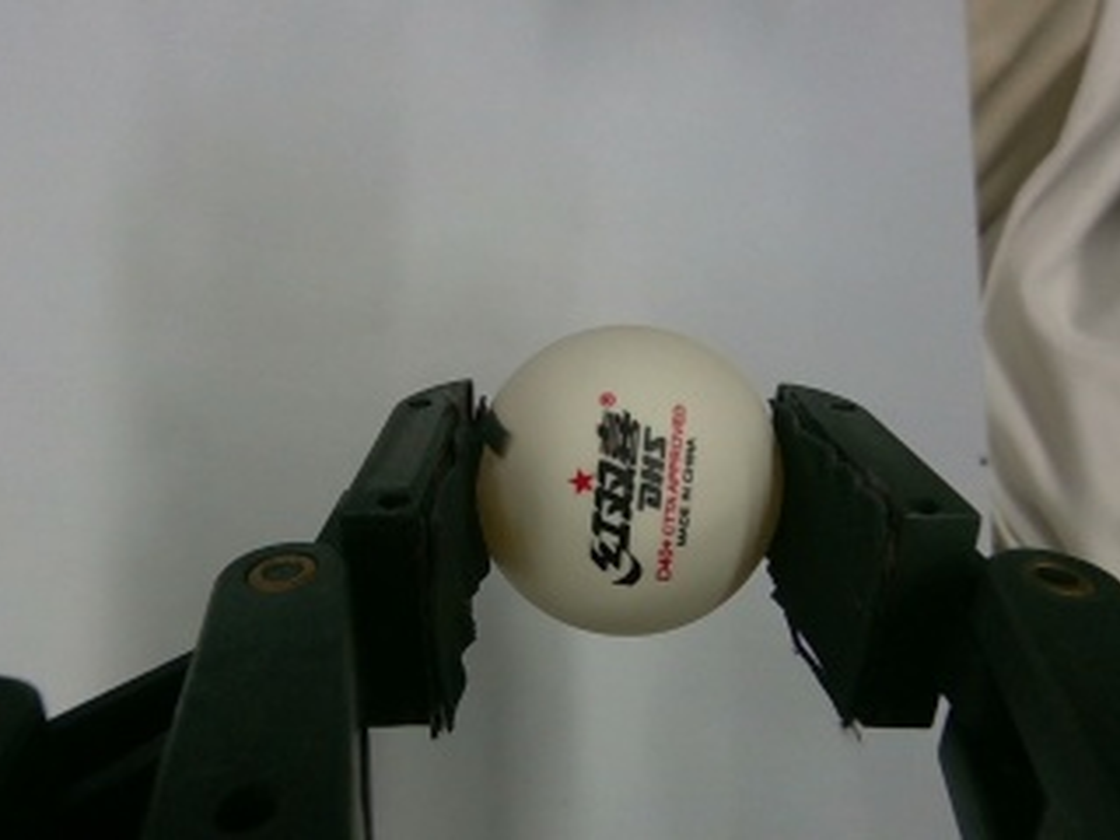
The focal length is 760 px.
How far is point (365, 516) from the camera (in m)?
0.07
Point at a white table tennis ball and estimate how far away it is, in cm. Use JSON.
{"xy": [628, 488], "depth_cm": 7.8}
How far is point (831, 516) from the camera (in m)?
0.08
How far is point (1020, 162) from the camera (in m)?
0.25
